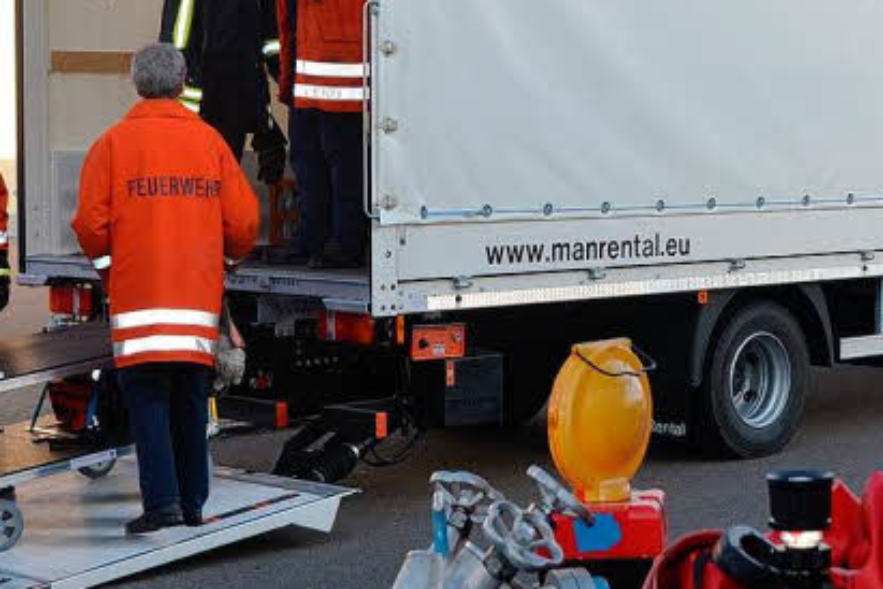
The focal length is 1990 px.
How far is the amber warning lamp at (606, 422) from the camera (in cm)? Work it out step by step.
Endpoints: (599, 340), (598, 504)
True span ≈ 27.3 cm
Apparent span = √((599 - 598)² + (504 - 340)²) = 164 px
Distance = focal length × true span / apparent span = 1990 × 27.3 / 164 = 331.3 cm
